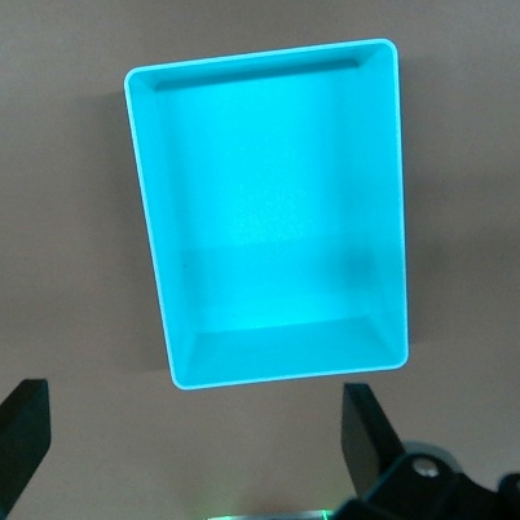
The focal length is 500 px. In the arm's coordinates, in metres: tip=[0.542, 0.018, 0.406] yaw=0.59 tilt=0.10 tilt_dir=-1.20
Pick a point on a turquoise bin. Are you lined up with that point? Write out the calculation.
Turquoise bin: pixel (269, 158)
Spot straight below the gripper: (227, 189)
Error right in the picture ≈ 0.046 m
Error up in the picture ≈ 0.034 m
Picture right, in the arm's axes = (cos(yaw), sin(yaw)) = (cos(0.59), sin(0.59)) = (0.831, 0.556)
Picture up, in the arm's axes = (-sin(yaw), cos(yaw)) = (-0.556, 0.831)
Move = error right × picture right + error up × picture up = 0.046 × (0.831, 0.556) + 0.034 × (-0.556, 0.831) = (0.019, 0.054) m
New position = tip + move = (0.542, 0.018) + (0.019, 0.054) = (0.561, 0.072) m
Distance to move = √(0.019² + 0.054²) = 0.057 m
Lined up (within 0.02 m)? 0.057 ≥ 0.02, so no
